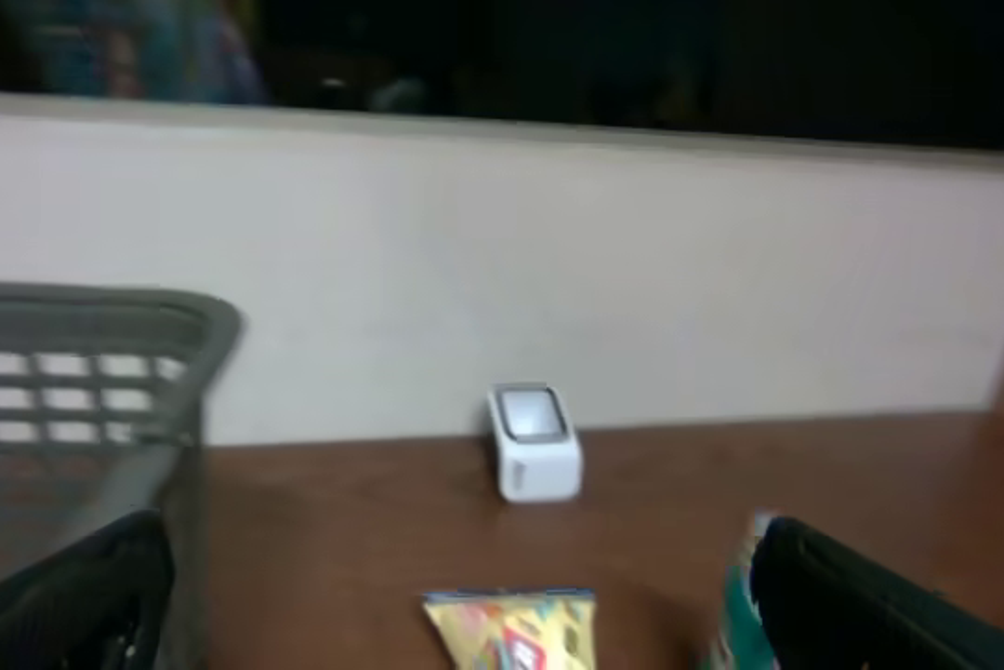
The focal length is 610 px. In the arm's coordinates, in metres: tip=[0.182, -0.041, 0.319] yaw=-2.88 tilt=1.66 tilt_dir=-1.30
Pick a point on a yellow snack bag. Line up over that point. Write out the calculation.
Yellow snack bag: at (508, 629)
Where the gripper would land: below the picture
Gap right in the picture ≈ 0.053 m
Gap up in the picture ≈ 0.241 m
Picture right, in the arm's axes = (cos(yaw), sin(yaw)) = (cos(-2.88), sin(-2.88)) = (-0.966, -0.259)
Picture up, in the arm's axes = (-sin(yaw), cos(yaw)) = (0.259, -0.966)
Move = gap right * picture right + gap up * picture up = 0.053 * (-0.966, -0.259) + 0.241 * (0.259, -0.966) = (0.011, -0.247) m
New position = tip + move = (0.182, -0.041) + (0.011, -0.247) = (0.193, -0.288) m
Distance to move = sqrt(0.011^2 + (-0.247)^2) = 0.247 m
Lined up before moving (within 0.02 m)? 0.247 >= 0.02, so no
